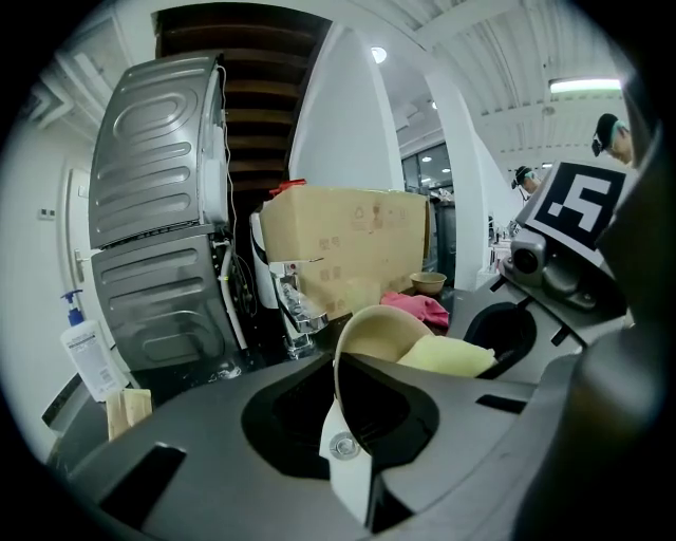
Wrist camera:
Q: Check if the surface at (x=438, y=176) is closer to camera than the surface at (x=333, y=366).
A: no
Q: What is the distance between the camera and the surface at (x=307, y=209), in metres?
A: 0.323 m
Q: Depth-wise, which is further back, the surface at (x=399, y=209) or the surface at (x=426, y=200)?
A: the surface at (x=426, y=200)
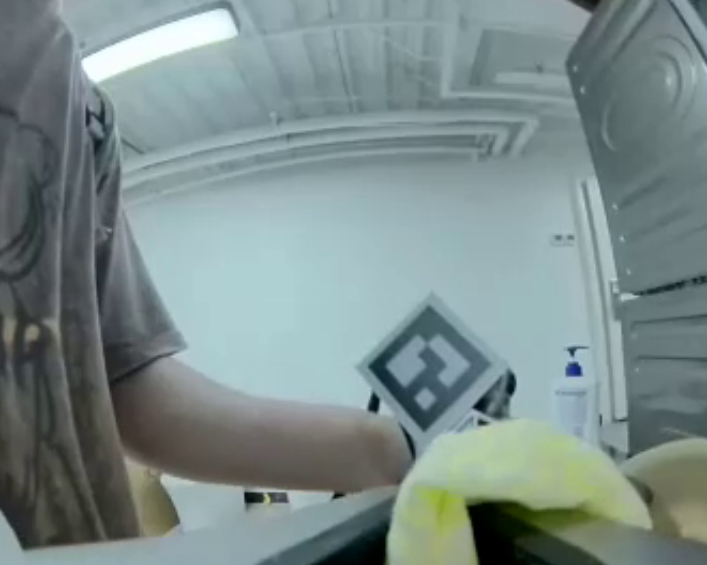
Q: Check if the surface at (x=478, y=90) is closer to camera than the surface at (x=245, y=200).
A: yes
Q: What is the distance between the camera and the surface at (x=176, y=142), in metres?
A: 2.636 m
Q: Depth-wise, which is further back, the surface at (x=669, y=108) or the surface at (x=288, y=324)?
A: the surface at (x=288, y=324)
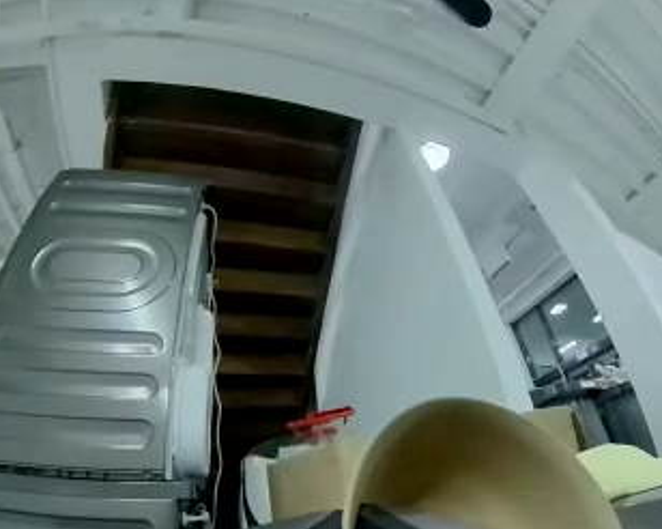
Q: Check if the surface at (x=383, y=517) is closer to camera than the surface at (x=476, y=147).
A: yes
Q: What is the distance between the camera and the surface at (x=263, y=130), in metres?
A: 1.647 m
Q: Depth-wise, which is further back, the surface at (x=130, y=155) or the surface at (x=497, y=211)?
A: the surface at (x=497, y=211)
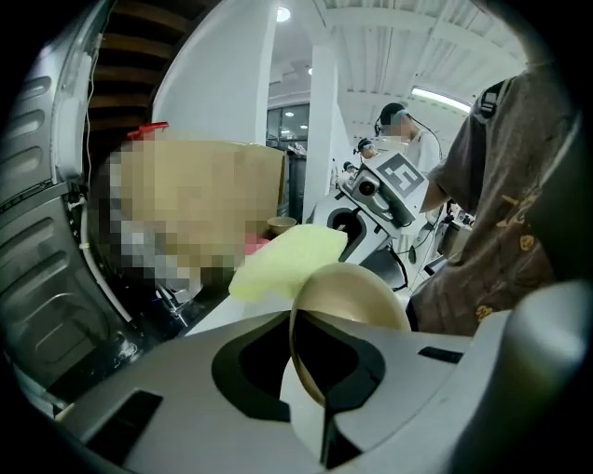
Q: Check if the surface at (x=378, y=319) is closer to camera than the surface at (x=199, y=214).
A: yes
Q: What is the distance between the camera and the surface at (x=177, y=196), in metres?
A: 0.236 m
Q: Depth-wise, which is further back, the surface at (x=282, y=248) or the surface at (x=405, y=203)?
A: the surface at (x=405, y=203)
